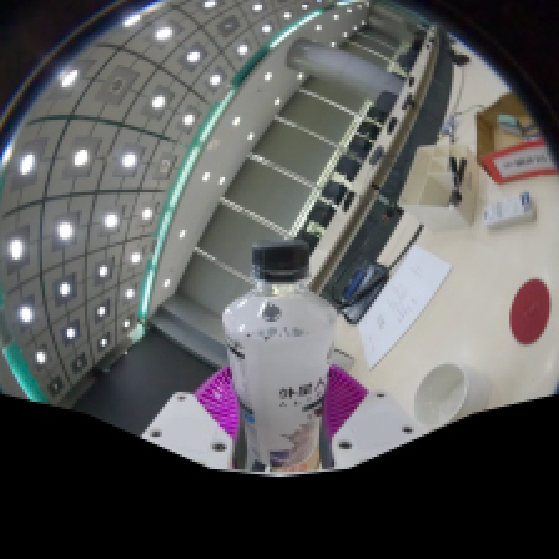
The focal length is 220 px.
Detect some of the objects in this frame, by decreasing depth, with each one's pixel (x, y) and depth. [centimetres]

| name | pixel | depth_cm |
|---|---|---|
| black office chair | [323, 213] | 459.4 |
| black office chair | [333, 190] | 454.9 |
| black office chair | [365, 128] | 434.5 |
| black office chair | [360, 145] | 431.7 |
| black office chair | [348, 165] | 430.3 |
| black electronic device | [378, 153] | 155.2 |
| black electronic device | [363, 288] | 65.2 |
| white paper sheet | [420, 273] | 44.7 |
| white box | [425, 193] | 41.8 |

